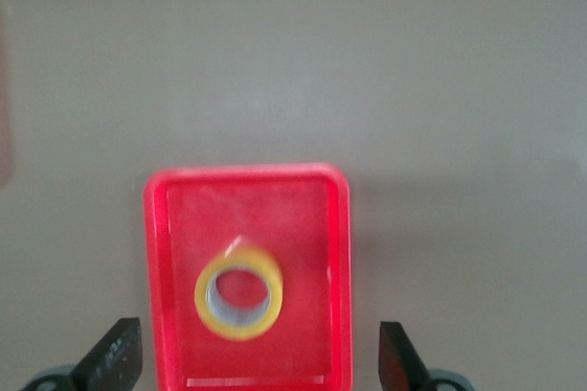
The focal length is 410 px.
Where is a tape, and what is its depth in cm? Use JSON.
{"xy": [235, 323], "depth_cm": 52.5}
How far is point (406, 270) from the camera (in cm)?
55.6
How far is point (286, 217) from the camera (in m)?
0.55
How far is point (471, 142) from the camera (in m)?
0.54
